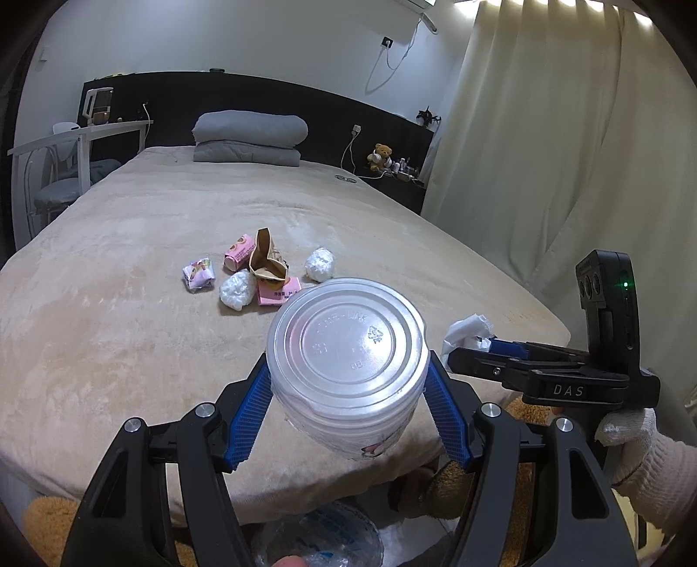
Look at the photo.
- Is the surface at [244, 76] or the surface at [251, 383] the nearer one? Tell me briefly.
- The surface at [251, 383] is the nearer one.
- Give me the range from the camera to the surface at [345, 412]. Give it in m. Tell me briefly.
- 0.08m or so.
- Which one's further back, the surface at [182, 148] or the surface at [320, 144]? Tell me briefly.
- the surface at [320, 144]
- Kindly provide the distance between the surface at [478, 214] and the surface at [244, 76]. Give it in m. Tell me briefly.
- That's roughly 1.87m.
- quick check: the surface at [478, 214] or the surface at [187, 292] closer to cam? Tell me briefly.
- The surface at [187, 292] is closer.
- Roughly how far is the surface at [182, 148] from the surface at [187, 292] in the actual scene? Give it in m. Tell me briefly.
- I get 1.61m.
- Please determine how far apart the surface at [345, 412] and the surface at [320, 144] are. Give it in m. Tell me briefly.
- roughly 2.11m
